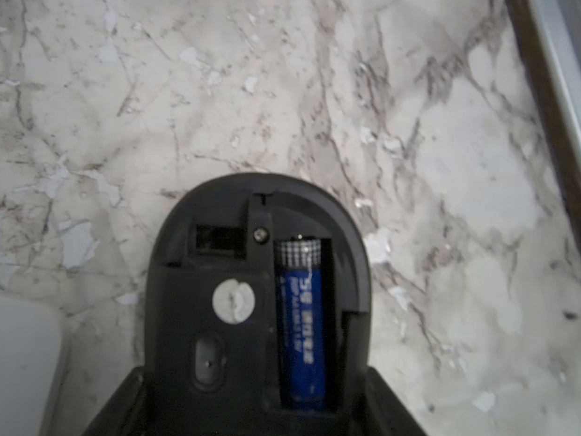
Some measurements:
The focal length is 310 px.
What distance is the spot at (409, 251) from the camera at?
12.1 cm
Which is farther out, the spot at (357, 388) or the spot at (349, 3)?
The spot at (349, 3)
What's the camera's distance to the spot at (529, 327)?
12.4 cm
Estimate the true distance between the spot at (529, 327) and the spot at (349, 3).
13.2 cm
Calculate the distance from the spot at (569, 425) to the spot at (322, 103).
13.3 cm
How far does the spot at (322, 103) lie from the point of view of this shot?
12.3 cm
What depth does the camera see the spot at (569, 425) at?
12.2 cm
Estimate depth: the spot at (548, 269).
12.8 cm
